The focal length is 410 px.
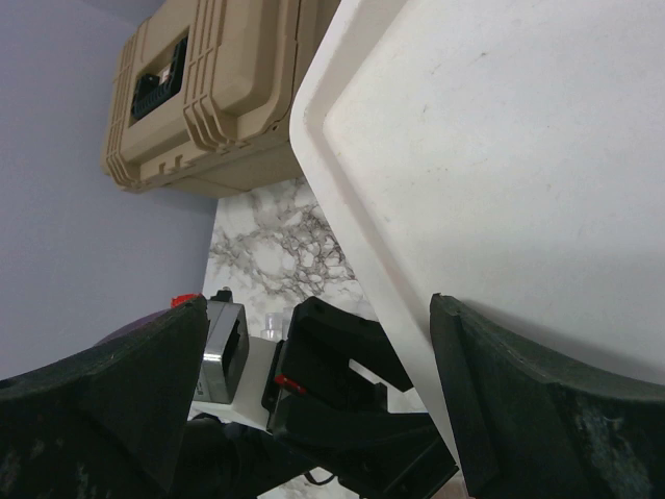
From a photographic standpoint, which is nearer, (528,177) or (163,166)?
(528,177)

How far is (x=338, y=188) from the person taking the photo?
0.611 ft

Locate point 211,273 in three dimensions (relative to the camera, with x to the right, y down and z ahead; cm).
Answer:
(-22.9, 4.5, 77.6)

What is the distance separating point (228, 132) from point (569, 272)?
345mm

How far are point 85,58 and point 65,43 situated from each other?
33 millimetres

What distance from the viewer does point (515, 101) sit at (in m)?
0.14

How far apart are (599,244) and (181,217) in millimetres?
795

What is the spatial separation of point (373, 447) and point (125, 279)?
0.66m

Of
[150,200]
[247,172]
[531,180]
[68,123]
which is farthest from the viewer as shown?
[150,200]

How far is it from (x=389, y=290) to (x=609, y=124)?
0.286 feet

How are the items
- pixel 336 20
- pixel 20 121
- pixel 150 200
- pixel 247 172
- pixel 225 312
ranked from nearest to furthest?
pixel 336 20, pixel 225 312, pixel 247 172, pixel 20 121, pixel 150 200

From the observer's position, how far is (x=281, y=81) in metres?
0.35

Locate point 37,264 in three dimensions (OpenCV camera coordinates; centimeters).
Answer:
(-47.4, 2.3, 65.3)

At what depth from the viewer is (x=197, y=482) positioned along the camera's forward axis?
24.0 centimetres

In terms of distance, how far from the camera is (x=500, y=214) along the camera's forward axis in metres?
0.13

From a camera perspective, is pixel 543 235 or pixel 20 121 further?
pixel 20 121

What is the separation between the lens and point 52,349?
67.5cm

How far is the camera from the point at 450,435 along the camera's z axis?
0.430 feet

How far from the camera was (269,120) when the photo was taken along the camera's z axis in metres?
0.36

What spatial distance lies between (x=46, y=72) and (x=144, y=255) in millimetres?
331

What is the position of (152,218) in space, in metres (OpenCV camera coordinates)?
(-0.341, -0.059, 0.772)

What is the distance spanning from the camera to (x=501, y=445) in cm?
8.8
